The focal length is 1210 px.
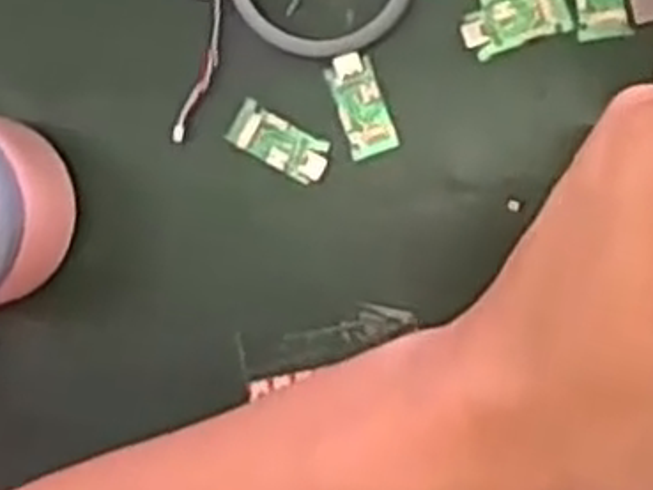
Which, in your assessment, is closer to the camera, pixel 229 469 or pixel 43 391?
pixel 229 469

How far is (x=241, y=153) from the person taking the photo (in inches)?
14.83

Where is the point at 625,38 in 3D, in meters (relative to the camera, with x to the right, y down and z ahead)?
(0.089, -0.062, 0.364)

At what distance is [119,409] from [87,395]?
0.038 ft

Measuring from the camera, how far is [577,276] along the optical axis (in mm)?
267

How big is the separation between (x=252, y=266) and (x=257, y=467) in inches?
3.51

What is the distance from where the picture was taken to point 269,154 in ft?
1.230

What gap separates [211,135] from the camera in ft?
1.237

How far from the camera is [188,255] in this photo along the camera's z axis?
0.379m

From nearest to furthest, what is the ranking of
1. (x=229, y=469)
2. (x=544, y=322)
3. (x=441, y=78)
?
(x=544, y=322)
(x=229, y=469)
(x=441, y=78)

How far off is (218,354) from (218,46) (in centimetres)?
9.6

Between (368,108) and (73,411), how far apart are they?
5.24 inches

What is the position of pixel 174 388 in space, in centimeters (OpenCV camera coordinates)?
(-4.7, 4.4, 37.9)

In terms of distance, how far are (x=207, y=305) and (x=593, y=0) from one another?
0.149 m

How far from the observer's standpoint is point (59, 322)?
38.8 centimetres

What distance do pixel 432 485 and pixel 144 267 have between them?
0.437 feet

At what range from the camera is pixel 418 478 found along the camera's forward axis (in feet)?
0.945

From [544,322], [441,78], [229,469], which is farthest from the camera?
[441,78]

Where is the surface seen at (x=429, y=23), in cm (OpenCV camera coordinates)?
(3.2, -6.8, 37.0)

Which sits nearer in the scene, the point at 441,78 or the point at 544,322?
the point at 544,322

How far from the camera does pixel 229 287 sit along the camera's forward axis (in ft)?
1.239

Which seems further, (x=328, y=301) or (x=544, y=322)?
(x=328, y=301)

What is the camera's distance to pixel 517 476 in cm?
28.4
